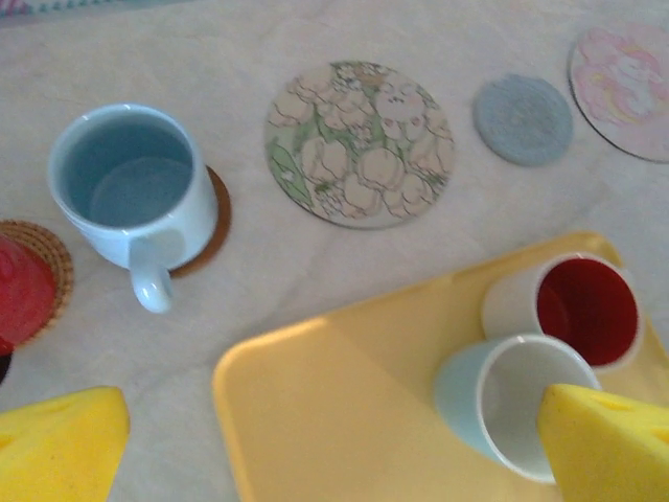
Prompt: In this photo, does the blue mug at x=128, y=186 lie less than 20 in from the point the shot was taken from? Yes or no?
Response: yes

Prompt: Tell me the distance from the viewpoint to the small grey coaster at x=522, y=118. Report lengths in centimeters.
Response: 42.1

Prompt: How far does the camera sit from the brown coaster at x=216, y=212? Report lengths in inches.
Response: 13.4

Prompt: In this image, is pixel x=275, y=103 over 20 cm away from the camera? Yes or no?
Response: yes

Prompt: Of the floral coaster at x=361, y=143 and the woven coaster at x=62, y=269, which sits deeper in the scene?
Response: floral coaster

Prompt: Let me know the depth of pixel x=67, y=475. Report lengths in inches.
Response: 2.9

